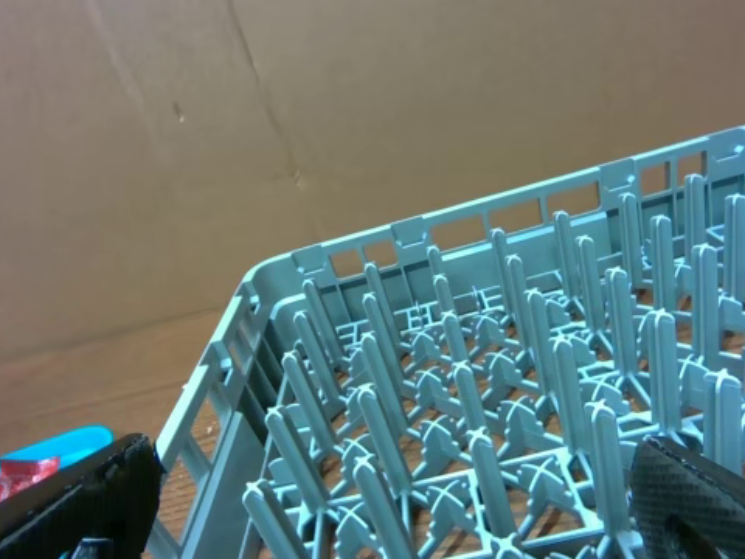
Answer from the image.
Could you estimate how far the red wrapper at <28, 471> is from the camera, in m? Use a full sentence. The distance from the camera to the red wrapper at <28, 471> comes out to 0.399 m.
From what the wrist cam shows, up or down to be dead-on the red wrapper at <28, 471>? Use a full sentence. In my own camera frame, to point at the red wrapper at <28, 471> I have to go down.
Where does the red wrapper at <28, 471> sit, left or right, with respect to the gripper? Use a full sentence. Measured against the claw, the red wrapper at <28, 471> lies left.
